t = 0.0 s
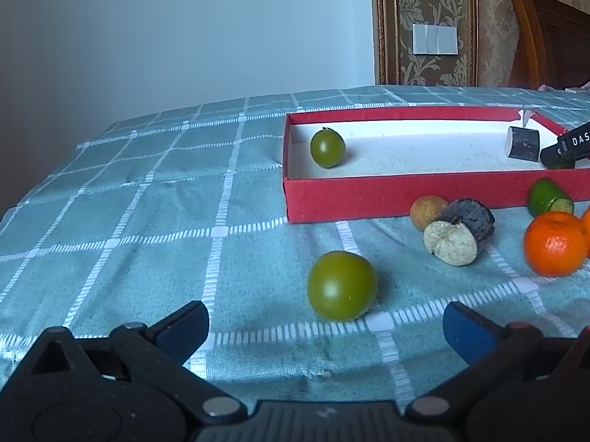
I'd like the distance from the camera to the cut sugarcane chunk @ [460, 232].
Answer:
About 18.7 centimetres from the camera.
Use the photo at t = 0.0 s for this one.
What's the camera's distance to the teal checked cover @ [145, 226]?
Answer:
The depth is 26.0 centimetres.
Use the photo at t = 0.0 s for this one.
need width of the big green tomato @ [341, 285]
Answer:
Probably around 3.3 centimetres.
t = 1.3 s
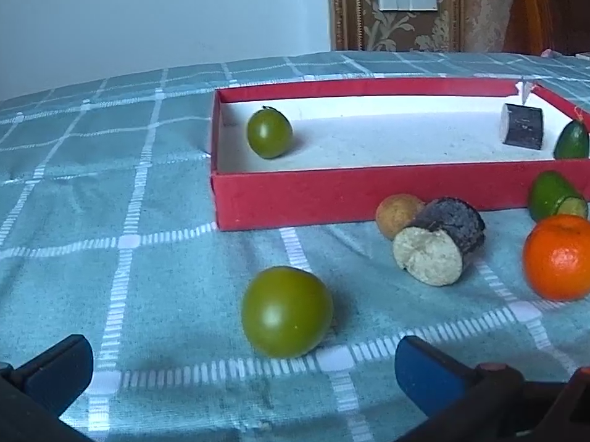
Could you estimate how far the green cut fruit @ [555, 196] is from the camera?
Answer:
It's 21.1 centimetres away.
